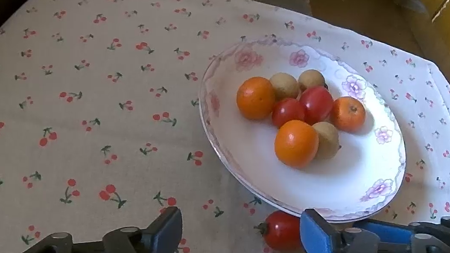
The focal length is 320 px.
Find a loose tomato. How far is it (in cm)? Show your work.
Location: (281, 231)
Edge pixels: (278, 210), (281, 252)
Apparent size = √((281 − 278)² + (252 − 210)²) = 42 px
Actual size ≈ 2.8 cm
Depth = focal length × actual size / apparent size = 320 × 2.8 / 42 = 21.3 cm
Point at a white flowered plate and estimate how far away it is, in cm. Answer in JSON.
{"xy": [373, 169], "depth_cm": 26.2}
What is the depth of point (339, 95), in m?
0.308
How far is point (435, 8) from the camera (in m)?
0.954
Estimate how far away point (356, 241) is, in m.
0.093
